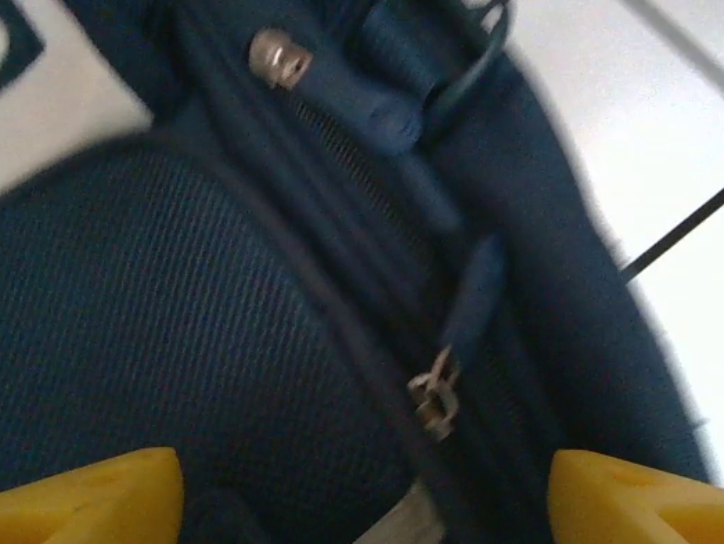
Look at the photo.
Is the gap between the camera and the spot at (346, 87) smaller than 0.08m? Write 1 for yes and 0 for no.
0
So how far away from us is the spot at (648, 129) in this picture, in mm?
About 179mm.
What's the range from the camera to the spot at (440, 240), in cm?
About 11.8cm from the camera.
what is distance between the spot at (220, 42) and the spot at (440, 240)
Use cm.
Around 7.1cm.
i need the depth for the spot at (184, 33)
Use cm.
Somewhere near 13.4cm.
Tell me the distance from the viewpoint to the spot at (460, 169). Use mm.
Its depth is about 119mm.
